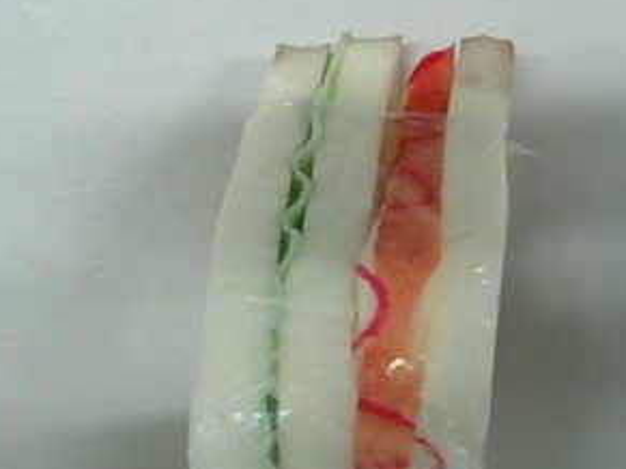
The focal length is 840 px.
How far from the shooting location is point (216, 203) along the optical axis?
0.651 feet

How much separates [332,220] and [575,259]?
0.09m

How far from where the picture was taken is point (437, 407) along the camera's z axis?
11.9 centimetres

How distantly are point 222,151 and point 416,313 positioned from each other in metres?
0.09

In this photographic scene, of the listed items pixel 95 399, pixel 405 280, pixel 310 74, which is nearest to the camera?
pixel 405 280

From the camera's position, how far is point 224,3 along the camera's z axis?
0.19m

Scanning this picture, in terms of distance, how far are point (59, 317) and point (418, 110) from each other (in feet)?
0.35

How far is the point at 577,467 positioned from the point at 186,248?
0.378ft

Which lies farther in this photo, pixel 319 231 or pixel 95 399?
pixel 95 399

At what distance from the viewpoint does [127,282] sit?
8.02 inches

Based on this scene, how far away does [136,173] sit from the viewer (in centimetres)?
19.7

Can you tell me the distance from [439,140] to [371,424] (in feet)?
0.16

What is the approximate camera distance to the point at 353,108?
0.15 m

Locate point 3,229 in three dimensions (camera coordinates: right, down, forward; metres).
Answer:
(-0.071, -0.001, 0.201)

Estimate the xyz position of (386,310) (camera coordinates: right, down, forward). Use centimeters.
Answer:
(1.1, 1.2, 12.6)

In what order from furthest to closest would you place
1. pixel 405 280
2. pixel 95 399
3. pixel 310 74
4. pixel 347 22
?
pixel 95 399
pixel 347 22
pixel 310 74
pixel 405 280

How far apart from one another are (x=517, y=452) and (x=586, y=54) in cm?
10.2

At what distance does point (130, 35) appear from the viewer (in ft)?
0.62

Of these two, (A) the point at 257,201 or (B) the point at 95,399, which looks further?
(B) the point at 95,399

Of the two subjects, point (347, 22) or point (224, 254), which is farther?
point (347, 22)

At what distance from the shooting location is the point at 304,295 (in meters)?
0.13

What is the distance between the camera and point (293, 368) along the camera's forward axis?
0.12 m

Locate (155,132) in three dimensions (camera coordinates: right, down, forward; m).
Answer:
(-0.035, -0.023, 0.195)
